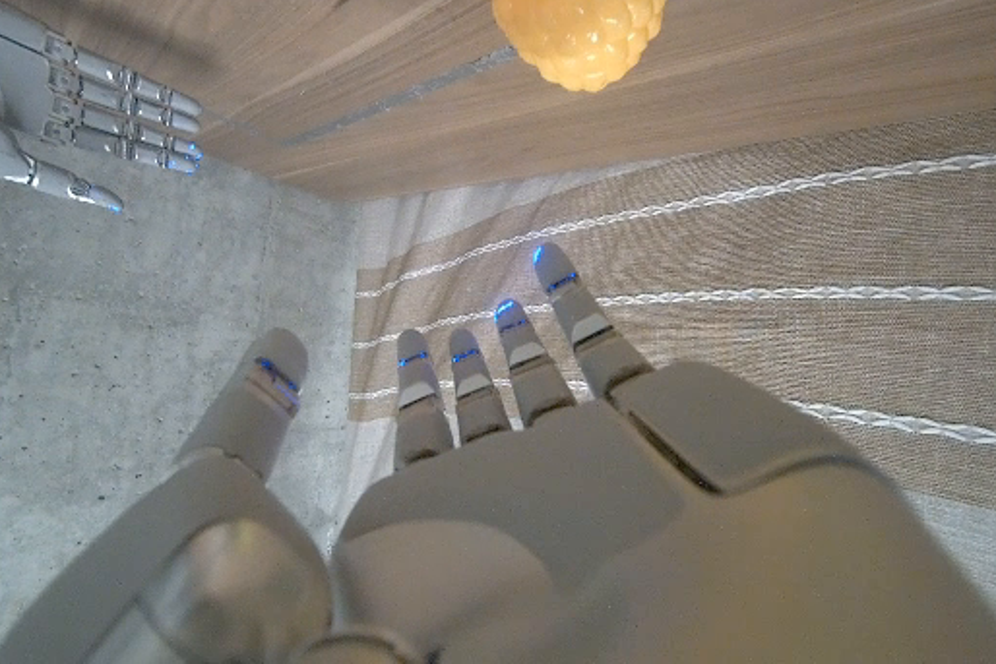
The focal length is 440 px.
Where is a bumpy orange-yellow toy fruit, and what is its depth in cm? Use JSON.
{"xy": [580, 14], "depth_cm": 23.2}
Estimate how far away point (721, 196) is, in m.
0.497
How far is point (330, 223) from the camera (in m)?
1.010
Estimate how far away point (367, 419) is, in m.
0.962
